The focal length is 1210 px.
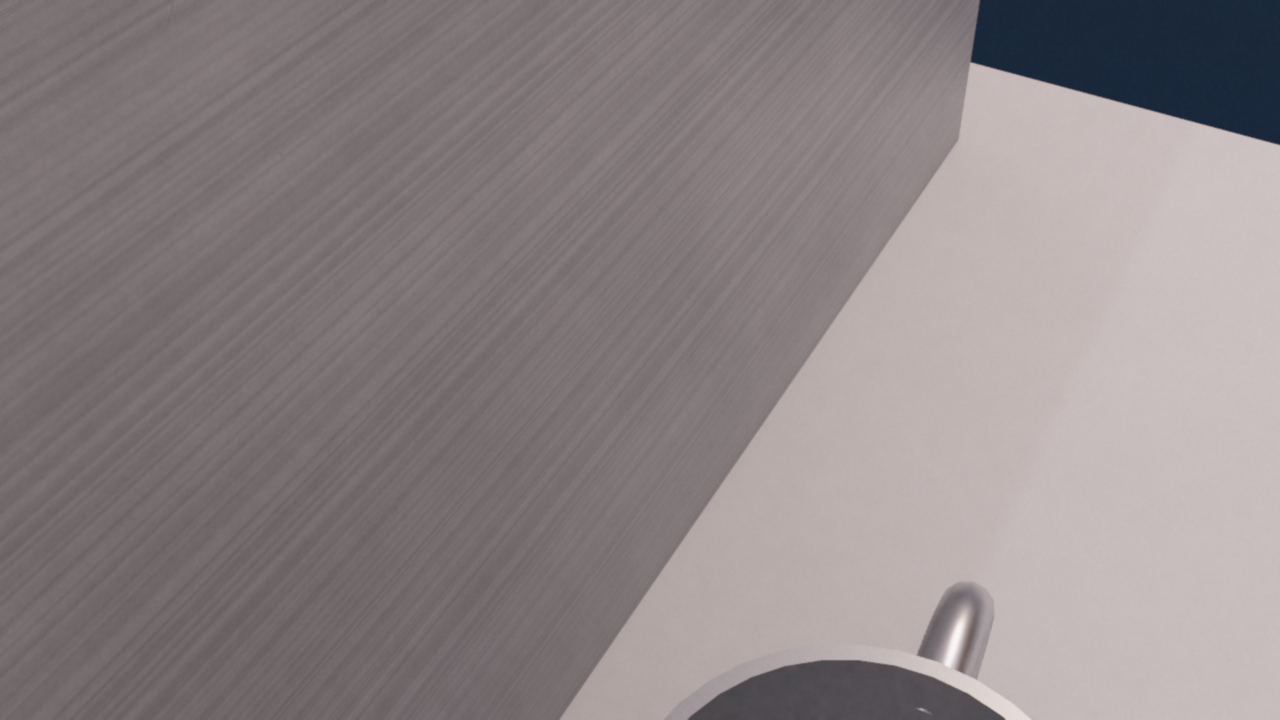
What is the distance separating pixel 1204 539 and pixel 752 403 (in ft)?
0.396

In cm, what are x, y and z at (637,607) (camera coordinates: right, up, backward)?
(-0.1, -6.2, -30.7)

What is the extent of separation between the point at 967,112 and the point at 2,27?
0.390 meters

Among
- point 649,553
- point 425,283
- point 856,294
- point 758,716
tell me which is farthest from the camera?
point 856,294

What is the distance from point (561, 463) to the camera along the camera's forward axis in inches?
9.45

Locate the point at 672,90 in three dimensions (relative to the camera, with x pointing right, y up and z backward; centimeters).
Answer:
(0.6, 5.1, -22.8)

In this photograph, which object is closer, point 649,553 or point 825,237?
point 649,553

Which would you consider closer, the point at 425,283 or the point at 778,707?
the point at 425,283

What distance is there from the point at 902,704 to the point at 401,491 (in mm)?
94

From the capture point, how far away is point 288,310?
155 millimetres

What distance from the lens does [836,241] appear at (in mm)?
350

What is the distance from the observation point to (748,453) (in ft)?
1.116

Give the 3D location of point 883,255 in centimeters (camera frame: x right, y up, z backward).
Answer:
(7.9, 3.4, -39.6)

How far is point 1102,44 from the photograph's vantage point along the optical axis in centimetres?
57.1

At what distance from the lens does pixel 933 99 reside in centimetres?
39.0

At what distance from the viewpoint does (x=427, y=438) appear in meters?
0.194

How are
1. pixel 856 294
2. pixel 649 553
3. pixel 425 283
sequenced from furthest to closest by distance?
pixel 856 294
pixel 649 553
pixel 425 283

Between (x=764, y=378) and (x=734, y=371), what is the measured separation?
2.6 cm

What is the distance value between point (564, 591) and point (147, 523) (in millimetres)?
128

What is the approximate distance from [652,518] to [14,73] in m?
0.204

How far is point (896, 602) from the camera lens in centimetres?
30.3

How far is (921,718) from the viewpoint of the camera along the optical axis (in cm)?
21.1

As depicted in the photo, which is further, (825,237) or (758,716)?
(825,237)
